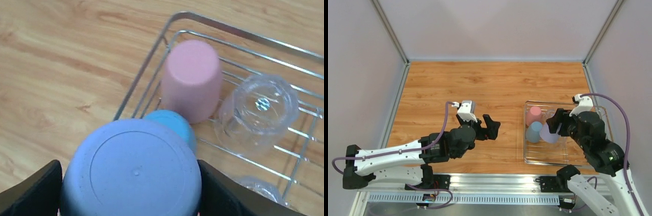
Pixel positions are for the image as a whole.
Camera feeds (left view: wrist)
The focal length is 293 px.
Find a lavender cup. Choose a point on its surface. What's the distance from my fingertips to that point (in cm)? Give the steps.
Where the fingertips would meet: at (129, 166), depth ≈ 14.9 cm
Lavender cup: at (130, 199), depth ≈ 11.4 cm
Forward = object depth - fingertip depth = 11.4 - 14.9 = -3.5 cm
Right of the fingertips ≈ 0.1 cm
Down from the fingertips ≈ 0.8 cm
Straight-line distance = √(forward² + right² + down²) = √((-3.5)² + 0.1² + 0.8²) = 3.6 cm
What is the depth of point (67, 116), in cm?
44.7
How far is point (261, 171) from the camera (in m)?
0.389
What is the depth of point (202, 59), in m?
0.295
